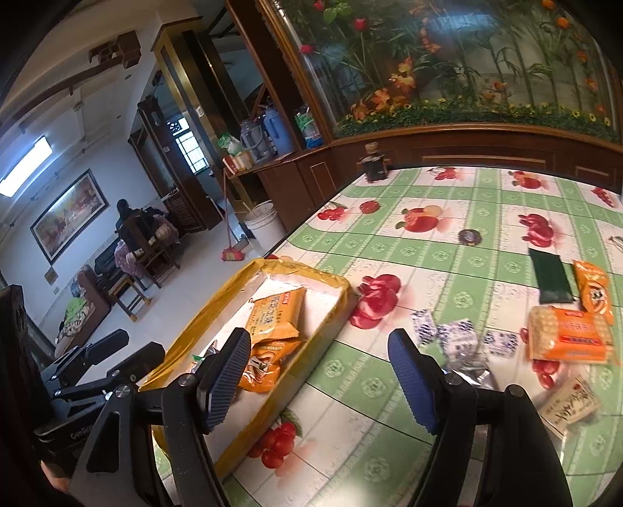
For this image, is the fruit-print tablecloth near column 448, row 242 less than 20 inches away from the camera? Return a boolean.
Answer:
True
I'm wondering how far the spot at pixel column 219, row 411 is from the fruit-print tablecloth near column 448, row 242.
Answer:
About 13.2 inches.
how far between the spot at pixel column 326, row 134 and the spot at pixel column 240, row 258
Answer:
I get 55.9 inches.
